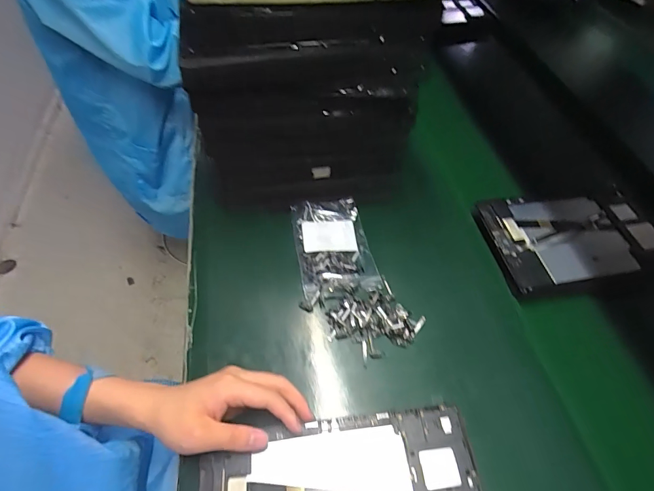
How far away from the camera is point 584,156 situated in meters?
1.466

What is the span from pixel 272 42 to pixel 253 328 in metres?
0.303

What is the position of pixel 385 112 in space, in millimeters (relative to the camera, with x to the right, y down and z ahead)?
(66, -151, 422)

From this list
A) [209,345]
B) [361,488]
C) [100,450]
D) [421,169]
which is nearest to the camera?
[100,450]

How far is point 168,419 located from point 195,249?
228mm

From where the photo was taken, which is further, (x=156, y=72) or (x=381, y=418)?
(x=156, y=72)

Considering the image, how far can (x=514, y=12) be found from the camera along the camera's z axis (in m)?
1.304

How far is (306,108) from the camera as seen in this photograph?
1.332 ft

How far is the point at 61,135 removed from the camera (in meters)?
1.432

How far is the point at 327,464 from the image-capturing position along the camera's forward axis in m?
0.329

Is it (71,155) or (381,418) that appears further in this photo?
(71,155)

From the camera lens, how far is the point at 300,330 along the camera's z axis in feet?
1.416

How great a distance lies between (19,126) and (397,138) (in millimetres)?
1572

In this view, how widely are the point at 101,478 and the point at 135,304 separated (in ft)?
3.662

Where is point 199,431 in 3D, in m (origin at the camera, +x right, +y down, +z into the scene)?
(-0.107, 0.156, 0.312)

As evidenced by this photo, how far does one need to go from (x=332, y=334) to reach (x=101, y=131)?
808mm

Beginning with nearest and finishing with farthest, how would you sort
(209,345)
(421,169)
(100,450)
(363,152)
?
(100,450) < (209,345) < (363,152) < (421,169)

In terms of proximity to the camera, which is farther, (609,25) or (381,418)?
(609,25)

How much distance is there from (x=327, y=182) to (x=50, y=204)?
1.439 meters

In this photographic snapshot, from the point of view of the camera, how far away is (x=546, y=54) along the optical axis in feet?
5.039

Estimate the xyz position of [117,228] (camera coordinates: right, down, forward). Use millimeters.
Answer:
(-797, -66, 1432)

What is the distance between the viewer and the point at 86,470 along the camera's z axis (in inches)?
11.00

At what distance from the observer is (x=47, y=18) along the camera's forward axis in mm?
678
